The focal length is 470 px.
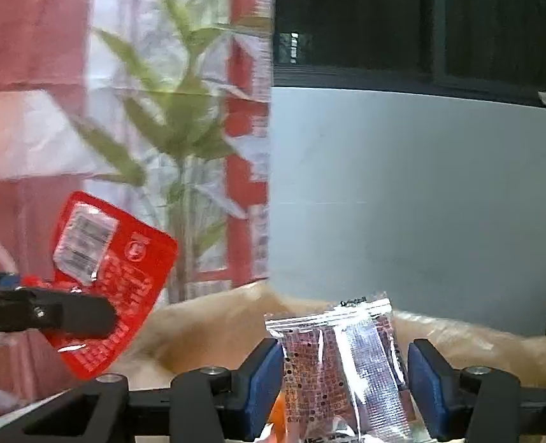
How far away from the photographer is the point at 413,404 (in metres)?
0.125

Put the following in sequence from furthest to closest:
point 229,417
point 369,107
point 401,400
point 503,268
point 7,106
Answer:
1. point 503,268
2. point 369,107
3. point 7,106
4. point 401,400
5. point 229,417

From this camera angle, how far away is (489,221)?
1305 millimetres

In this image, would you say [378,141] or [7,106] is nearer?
[7,106]

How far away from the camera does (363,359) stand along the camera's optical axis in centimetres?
14.1

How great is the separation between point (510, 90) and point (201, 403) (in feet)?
5.094

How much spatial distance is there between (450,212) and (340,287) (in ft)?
1.248

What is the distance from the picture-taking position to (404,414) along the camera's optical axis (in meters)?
0.124

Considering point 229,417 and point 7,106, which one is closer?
point 229,417

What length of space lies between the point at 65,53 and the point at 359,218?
87.2 cm

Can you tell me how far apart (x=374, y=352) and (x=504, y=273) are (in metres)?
1.376

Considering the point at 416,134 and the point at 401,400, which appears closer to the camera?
the point at 401,400

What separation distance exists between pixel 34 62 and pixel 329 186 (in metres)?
0.828

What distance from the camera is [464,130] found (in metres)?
1.263

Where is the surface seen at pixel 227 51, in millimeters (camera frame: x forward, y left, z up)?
(823, 88, 306)

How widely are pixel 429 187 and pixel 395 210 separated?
0.119m

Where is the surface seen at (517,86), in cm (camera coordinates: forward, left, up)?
(137.7, -79.4, 45.8)

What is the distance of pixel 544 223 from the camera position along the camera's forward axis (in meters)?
1.326

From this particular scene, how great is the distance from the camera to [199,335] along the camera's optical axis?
0.372 meters

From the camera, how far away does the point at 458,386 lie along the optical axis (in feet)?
0.306

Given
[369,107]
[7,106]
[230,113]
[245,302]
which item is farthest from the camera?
[369,107]

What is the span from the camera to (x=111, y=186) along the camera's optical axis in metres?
0.702

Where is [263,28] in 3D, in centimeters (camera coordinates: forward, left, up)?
(87.3, 2.7, 37.5)
